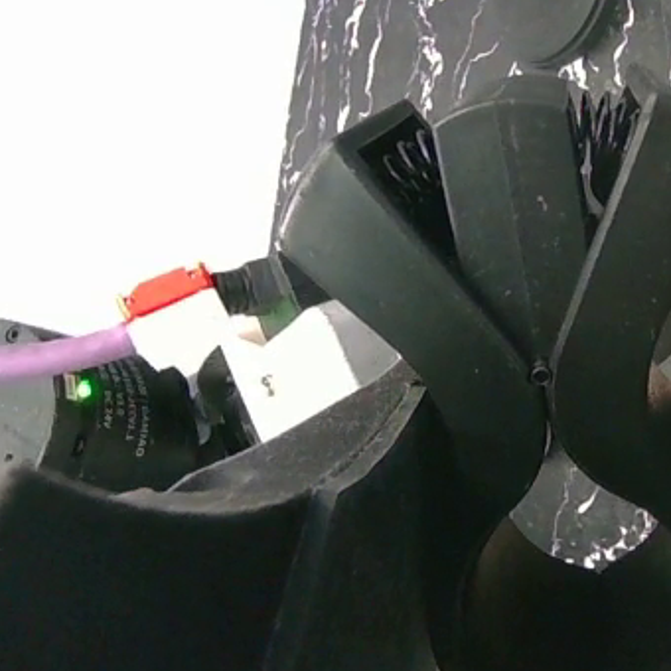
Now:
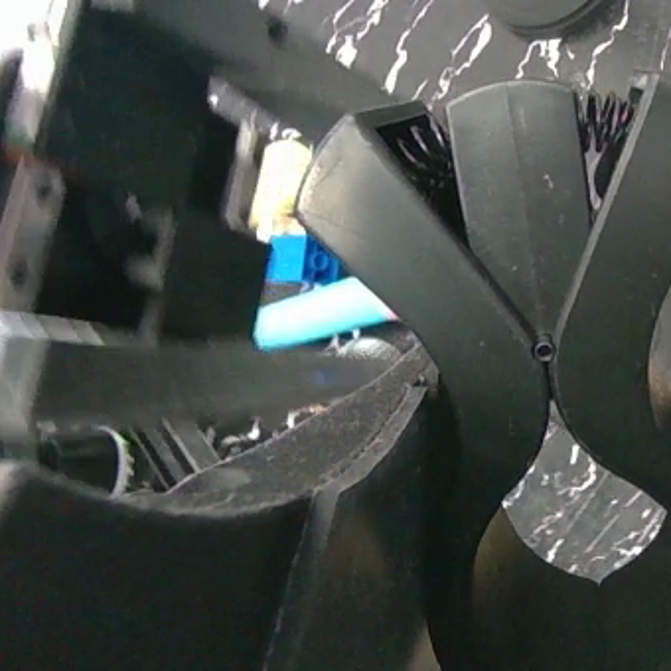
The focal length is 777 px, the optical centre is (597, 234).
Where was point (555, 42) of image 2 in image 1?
[578, 62]
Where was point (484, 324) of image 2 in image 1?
moved
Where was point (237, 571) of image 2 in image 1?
on the gripper
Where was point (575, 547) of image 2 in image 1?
out of view
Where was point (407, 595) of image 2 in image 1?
on the gripper
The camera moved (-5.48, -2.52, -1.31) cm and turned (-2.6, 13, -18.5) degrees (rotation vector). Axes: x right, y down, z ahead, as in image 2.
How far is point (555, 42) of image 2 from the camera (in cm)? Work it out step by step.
Same point in image 1: (578, 62)
Lens distortion: small
Corrected for the turn = (578, 62) rotated by (2.6, -13, 18.5) degrees = (464, -5)
Parallax in x = 464 - 555 = -91 px
Pixels from centre = 464 - 597 = -133 px
Depth = (focal length * move right - pixels from centre * move ahead) / parallax = (777 * (-5.48) - (-133) * (-1.31)) / (-91) = (-4257.96 - 174.23) / (-91) = -4432.19 / (-91) = 48.7 cm
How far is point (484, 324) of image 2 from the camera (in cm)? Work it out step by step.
Same point in image 1: it moved, so can't triangulate
Depth by eye: about 10.5 cm
